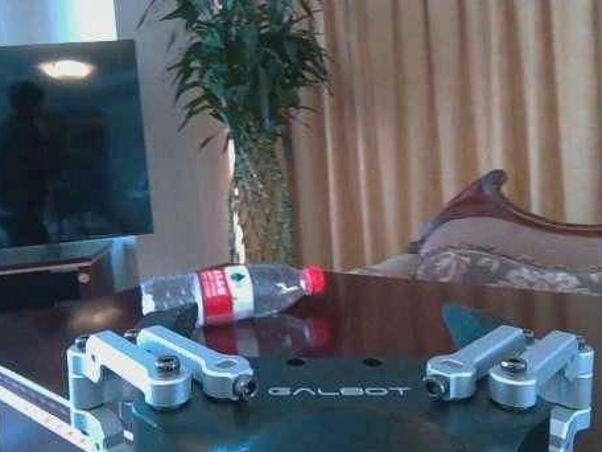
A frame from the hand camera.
Give the depth of the spot at <86, 131> relative to the camera. around 2.18 metres
From the camera, how far is the spot at <437, 77>? around 2.39 metres
Please estimate how far the spot at <428, 37> lies from the spot at <132, 241>. around 1.86 metres
distance camera the spot at <217, 106> around 2.25 metres
What's the camera depth reading for the spot at <428, 37>? around 2.39 metres
